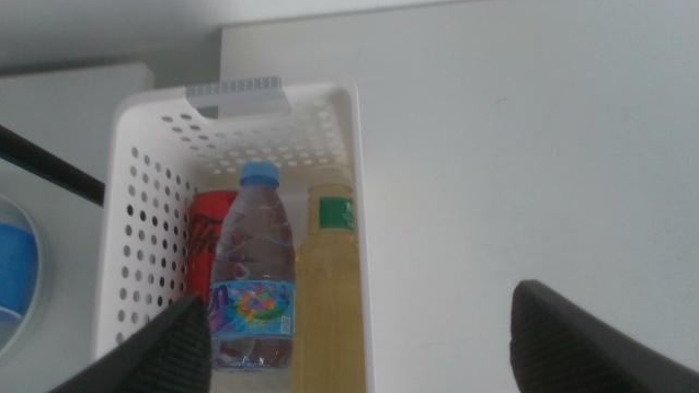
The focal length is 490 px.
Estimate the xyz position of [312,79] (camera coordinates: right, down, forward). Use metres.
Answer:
(-0.025, -0.080, 0.340)

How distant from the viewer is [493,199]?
0.44 meters

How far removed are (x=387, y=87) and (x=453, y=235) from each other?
16.5 centimetres

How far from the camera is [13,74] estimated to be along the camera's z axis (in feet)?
2.06

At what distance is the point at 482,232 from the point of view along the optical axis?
1.424 ft

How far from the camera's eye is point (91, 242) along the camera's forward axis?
499mm

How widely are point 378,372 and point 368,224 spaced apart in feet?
0.42

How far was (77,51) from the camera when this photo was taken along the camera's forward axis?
582mm

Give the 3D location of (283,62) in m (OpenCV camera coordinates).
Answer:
(-0.069, -0.140, 0.522)

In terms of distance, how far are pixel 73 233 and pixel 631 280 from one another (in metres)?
0.52

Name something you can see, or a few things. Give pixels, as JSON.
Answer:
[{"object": "dustbin", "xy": [352, 155]}]

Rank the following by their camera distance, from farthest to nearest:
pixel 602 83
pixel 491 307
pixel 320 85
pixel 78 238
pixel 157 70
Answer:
1. pixel 157 70
2. pixel 78 238
3. pixel 602 83
4. pixel 491 307
5. pixel 320 85

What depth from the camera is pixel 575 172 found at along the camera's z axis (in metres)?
0.44

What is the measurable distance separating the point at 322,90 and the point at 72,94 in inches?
14.39

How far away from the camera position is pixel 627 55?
0.46m

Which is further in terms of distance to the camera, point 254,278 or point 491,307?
point 491,307

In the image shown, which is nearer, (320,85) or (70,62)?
(320,85)

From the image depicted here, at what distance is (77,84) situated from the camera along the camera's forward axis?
1.855 feet
